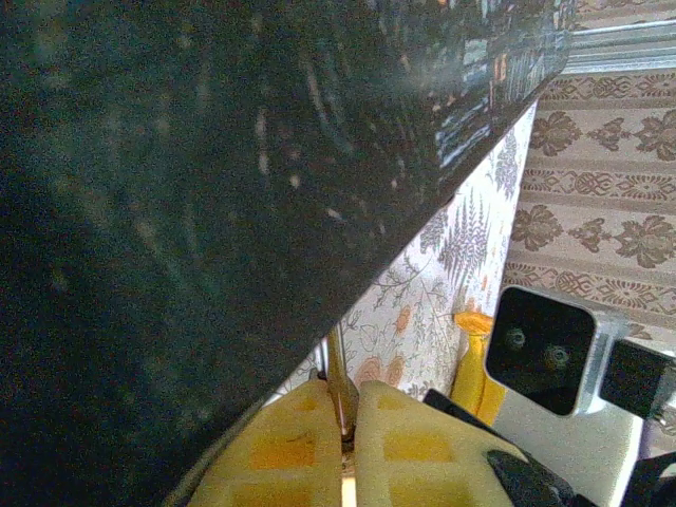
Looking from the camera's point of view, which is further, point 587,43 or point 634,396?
point 587,43

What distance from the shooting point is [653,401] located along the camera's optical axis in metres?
0.137

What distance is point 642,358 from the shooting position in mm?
140

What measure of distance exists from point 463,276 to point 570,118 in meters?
0.369

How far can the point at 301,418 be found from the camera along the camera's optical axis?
74mm

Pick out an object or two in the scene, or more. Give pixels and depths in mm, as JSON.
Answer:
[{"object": "padlock", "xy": [343, 386], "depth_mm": 84}]

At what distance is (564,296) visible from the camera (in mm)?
164

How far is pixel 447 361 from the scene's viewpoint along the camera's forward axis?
0.389 metres

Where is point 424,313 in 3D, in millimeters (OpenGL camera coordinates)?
(63, -45, -313)

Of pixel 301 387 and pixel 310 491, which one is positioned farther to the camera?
pixel 301 387

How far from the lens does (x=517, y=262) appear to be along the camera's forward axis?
596 millimetres

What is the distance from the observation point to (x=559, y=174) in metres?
0.587

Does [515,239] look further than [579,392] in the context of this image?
Yes

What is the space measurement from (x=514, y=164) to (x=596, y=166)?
0.500 feet

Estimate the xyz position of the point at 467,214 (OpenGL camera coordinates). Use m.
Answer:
(0.113, 0.035, -0.369)

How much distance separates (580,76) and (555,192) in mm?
177

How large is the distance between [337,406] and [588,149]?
62.7cm

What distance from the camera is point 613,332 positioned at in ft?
0.473
